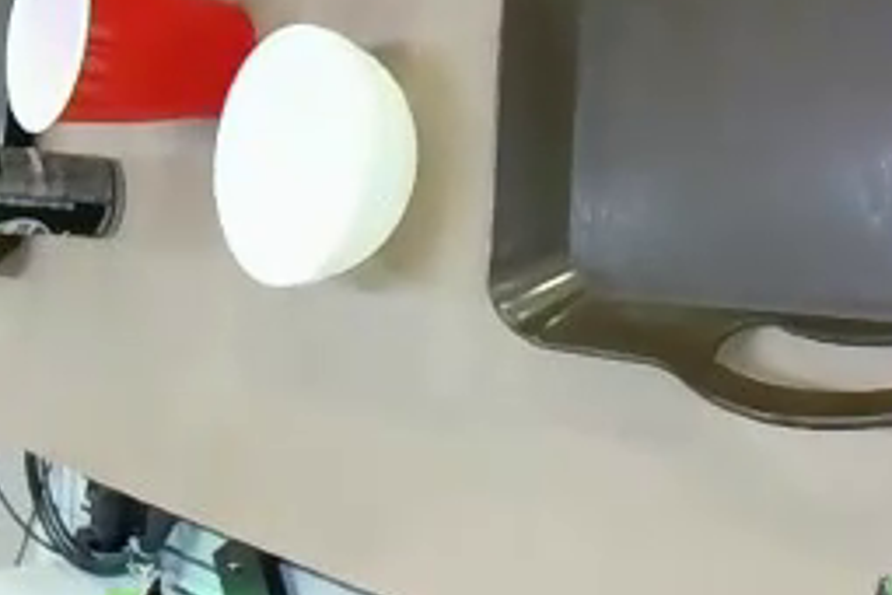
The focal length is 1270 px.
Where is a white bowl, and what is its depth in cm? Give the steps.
Location: (316, 169)
Edges: (314, 29), (314, 281)
Size in the image = 281 − 29 = 252 px
True size ≈ 10.7 cm
Depth = focal length × true size ÷ size in the image = 1270 × 10.7 ÷ 252 = 53.9 cm
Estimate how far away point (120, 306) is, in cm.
74.7
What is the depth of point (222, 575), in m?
0.87
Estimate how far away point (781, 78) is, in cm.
41.5
